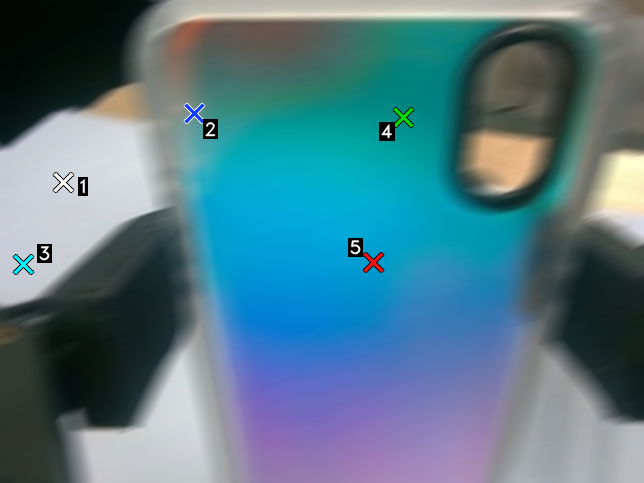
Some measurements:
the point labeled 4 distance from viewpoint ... 7.2 cm
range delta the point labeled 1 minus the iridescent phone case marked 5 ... 40.6 cm
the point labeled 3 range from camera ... 41.1 cm
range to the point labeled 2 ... 7.4 cm
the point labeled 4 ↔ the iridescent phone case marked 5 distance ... 2.8 cm
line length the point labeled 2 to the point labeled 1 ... 49.8 cm
